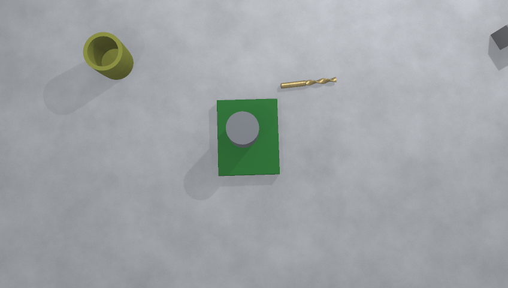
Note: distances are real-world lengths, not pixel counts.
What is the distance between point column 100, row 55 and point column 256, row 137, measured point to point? ~20.5 cm
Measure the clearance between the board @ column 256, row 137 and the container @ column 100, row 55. ~10.6 cm
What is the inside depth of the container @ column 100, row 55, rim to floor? ~3.8 cm
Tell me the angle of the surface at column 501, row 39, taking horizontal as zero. ~90°
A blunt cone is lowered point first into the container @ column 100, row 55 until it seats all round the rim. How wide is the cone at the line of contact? ~3.3 cm
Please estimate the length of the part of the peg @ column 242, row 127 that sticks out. ~3.9 cm
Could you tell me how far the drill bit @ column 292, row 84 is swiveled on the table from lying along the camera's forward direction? ~82°
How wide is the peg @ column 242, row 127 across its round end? ~3.4 cm
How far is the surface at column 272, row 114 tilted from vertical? ~90°
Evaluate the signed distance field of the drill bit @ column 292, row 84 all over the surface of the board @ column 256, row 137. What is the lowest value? ~1.4 cm
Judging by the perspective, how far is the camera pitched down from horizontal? ~85°
